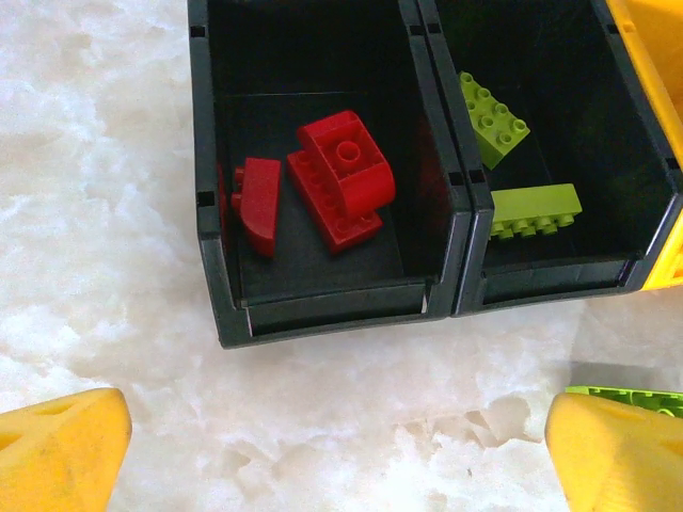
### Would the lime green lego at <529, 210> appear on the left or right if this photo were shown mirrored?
Left

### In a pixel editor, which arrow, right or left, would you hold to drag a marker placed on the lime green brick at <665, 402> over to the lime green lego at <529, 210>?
Left

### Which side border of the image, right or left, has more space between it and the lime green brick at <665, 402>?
Left

